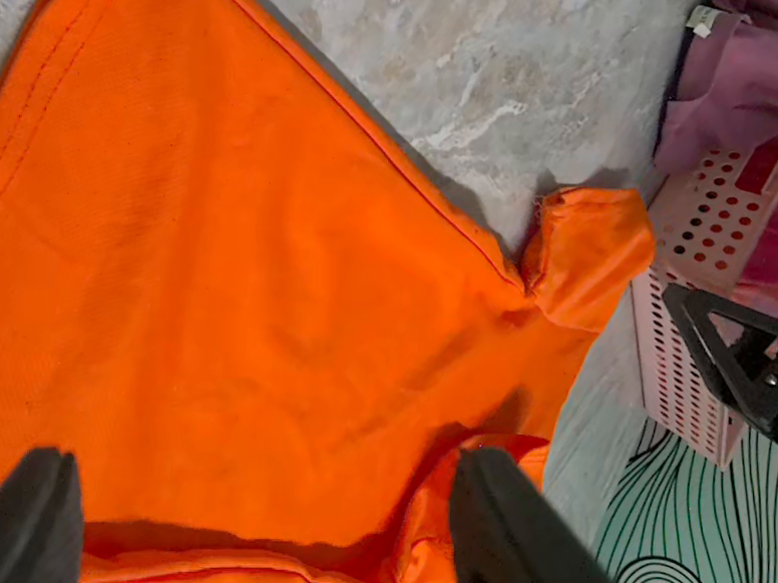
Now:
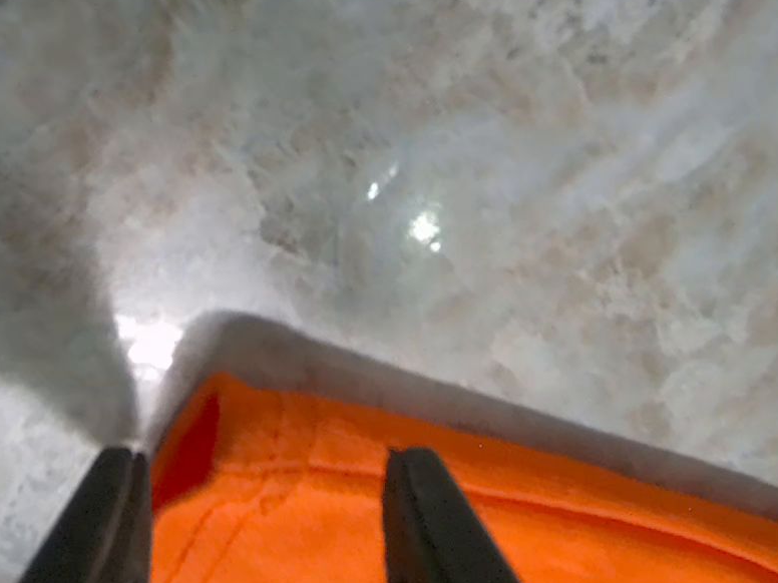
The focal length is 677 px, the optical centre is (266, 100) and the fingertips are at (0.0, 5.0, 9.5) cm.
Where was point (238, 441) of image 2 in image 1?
out of view
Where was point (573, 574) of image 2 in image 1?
[296, 112]
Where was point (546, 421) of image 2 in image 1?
out of view
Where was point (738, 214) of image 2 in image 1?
out of view
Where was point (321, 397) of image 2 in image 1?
out of view
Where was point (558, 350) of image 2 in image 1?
out of view
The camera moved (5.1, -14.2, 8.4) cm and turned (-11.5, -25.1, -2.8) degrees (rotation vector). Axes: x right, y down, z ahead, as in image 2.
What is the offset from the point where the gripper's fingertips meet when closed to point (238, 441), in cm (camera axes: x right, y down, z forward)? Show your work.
Match in image 1: out of view, so can't triangulate
Depth ≈ 10.3 cm
Right of the camera ≈ -0.4 cm
Down from the camera ≈ 4.9 cm
From the fingertips = (right, down, depth) − fingertips = (-0.4, 4.9, 10.3) − (0.0, 5.0, 9.5) = (-0.4, -0.1, 0.8) cm
Would the fingertips close on that exact spot? maybe
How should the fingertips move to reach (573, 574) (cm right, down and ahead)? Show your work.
Match in image 1: (296, 112)
Lens distortion: small
With the camera's turn undone = (296, 112) rotated by (11.5, 25.1, 2.8) degrees = (628, -25)
Disparity in y = -25 − 574 = -599 px
Pixels from centre = -25 − 100 = -125 px
Depth = (focal length × move down − pixels from centre × move ahead) ÷ disparity = (677 × (-14.2) − (-125) × 8.4) ÷ (-599) = (-9613.4 − (-1050)) ÷ (-599) = -8563.4 ÷ (-599) = 14.3 cm
Right of the camera ≈ 6.5 cm
Down from the camera ≈ 9.4 cm
From the fingertips = (right, down, depth) − fingertips = (6.5, 9.4, 14.3) − (0.0, 5.0, 9.5) = (6.5, 4.4, 4.8) cm
Would the fingertips close on that exact spot? no
